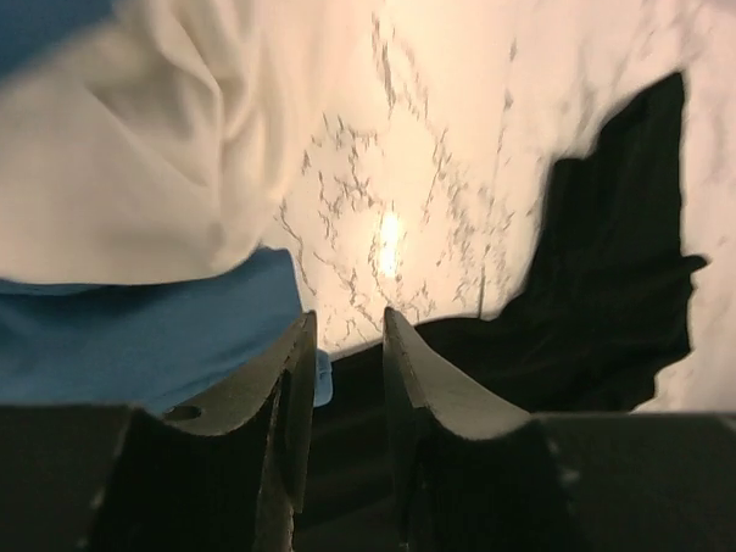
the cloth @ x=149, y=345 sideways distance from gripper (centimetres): left: 7.5
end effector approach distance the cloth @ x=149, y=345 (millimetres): 9
